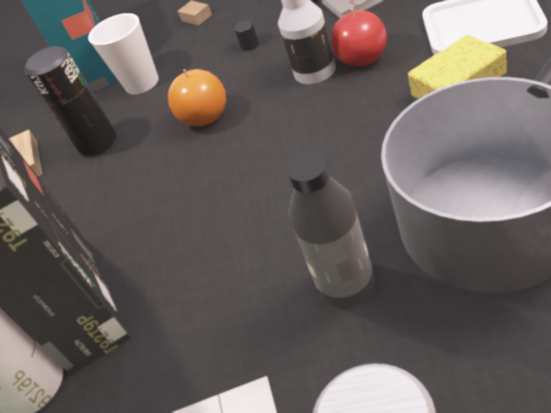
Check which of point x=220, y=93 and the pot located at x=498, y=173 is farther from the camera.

point x=220, y=93

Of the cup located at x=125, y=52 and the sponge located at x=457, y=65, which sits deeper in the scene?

the cup

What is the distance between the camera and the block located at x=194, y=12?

98.1 centimetres

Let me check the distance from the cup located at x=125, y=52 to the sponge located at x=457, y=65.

42.3 centimetres

